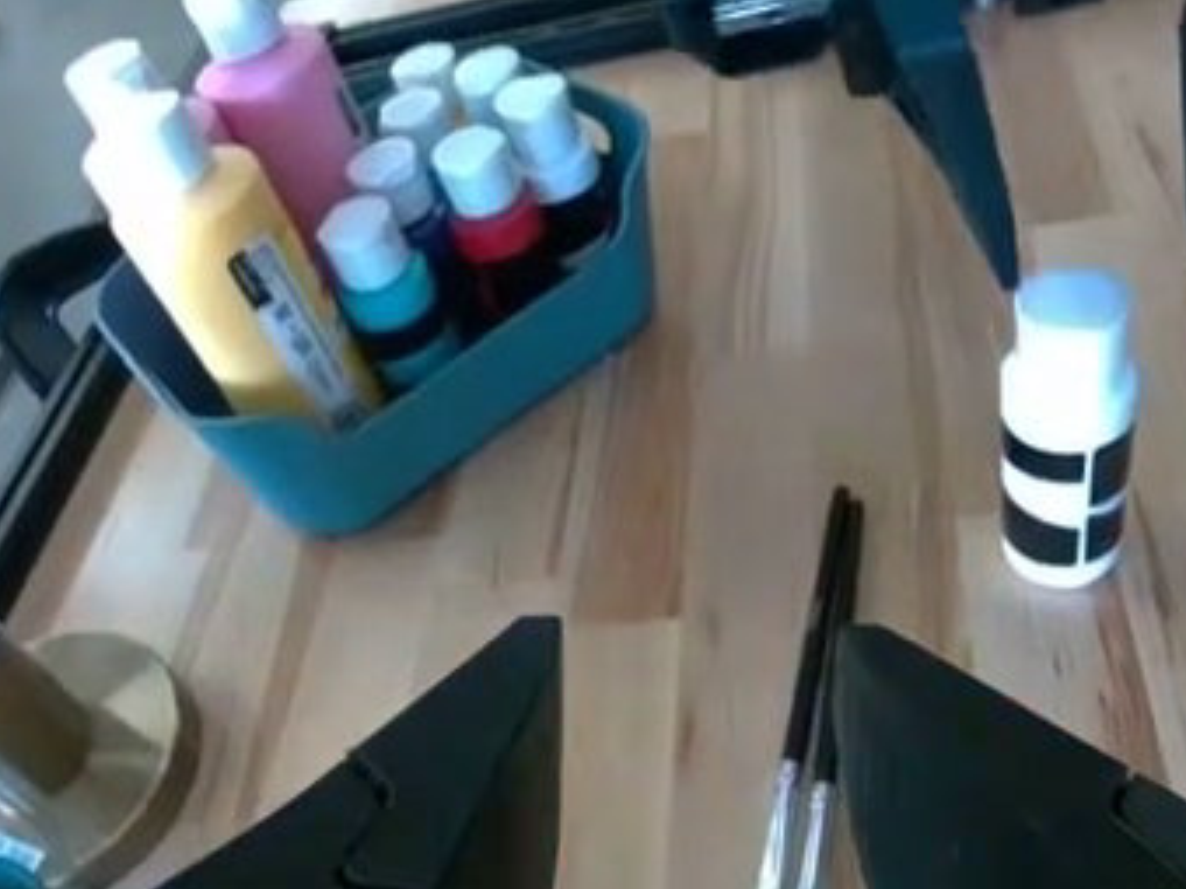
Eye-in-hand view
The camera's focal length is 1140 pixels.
Which side of the white-capped bottle @ <1065, 369> would I tap, right or left as seen in the image, to move it closer to the pink bottle @ <271, 82>?

right

After a horizontal flip of the image, would the yellow bottle @ <201, 225> sit on the right side of the white-capped bottle @ <1065, 369>?

yes

